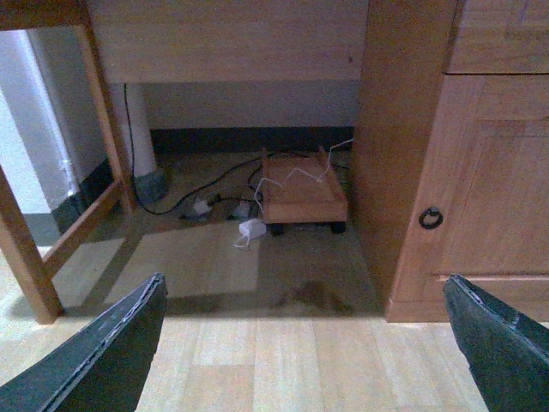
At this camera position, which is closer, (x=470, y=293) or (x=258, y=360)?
(x=470, y=293)

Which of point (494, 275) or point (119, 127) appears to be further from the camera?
point (119, 127)

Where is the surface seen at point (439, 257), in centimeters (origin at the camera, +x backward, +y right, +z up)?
(-65.2, 31.6, -9.0)

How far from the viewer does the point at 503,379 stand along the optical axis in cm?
7.8

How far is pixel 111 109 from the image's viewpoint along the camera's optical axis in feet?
3.32

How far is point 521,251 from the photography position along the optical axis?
0.63 meters

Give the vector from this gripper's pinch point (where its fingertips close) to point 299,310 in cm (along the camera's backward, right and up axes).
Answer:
(-70.5, 5.1, -21.4)

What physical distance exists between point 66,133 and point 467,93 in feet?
3.39

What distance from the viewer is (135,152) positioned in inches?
45.23

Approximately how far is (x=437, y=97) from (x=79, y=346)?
1.828 feet

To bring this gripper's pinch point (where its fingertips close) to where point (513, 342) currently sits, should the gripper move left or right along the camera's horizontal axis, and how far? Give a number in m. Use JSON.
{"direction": "right", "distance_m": 0.045}

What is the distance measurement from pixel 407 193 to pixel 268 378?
441 millimetres

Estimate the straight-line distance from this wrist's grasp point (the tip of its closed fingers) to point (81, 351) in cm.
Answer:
5.7

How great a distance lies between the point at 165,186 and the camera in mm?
1309

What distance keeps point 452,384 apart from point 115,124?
1.09 m

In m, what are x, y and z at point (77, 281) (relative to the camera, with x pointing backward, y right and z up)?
(-0.880, -0.511, -0.187)

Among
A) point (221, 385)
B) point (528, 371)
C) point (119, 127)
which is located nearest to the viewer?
point (528, 371)

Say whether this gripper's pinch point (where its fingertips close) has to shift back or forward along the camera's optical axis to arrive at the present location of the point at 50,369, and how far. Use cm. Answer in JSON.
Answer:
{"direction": "back", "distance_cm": 3.6}

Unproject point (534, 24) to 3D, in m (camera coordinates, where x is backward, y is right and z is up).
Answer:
(-0.452, 0.347, 0.247)

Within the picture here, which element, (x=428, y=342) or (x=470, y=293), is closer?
(x=470, y=293)

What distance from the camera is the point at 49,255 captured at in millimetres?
798

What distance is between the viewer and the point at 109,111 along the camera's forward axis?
3.285 feet

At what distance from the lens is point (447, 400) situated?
61.4 cm

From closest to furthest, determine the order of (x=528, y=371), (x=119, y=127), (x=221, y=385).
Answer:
(x=528, y=371) < (x=221, y=385) < (x=119, y=127)

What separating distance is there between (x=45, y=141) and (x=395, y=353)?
104.9 cm

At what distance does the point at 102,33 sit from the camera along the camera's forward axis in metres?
0.92

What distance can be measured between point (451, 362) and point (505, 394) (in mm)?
726
